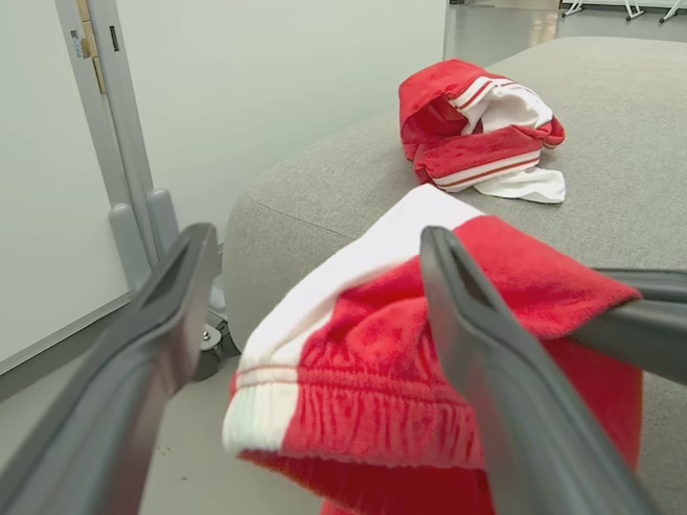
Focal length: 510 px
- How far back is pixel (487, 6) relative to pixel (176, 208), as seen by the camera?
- Around 3.315 metres
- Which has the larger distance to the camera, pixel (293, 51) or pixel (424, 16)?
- Pixel (424, 16)
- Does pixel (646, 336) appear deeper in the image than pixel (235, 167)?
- No
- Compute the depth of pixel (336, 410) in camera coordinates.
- Around 0.113 metres
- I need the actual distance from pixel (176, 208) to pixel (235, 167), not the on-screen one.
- Around 0.142 metres
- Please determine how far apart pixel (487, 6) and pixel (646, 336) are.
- Around 4.680 metres
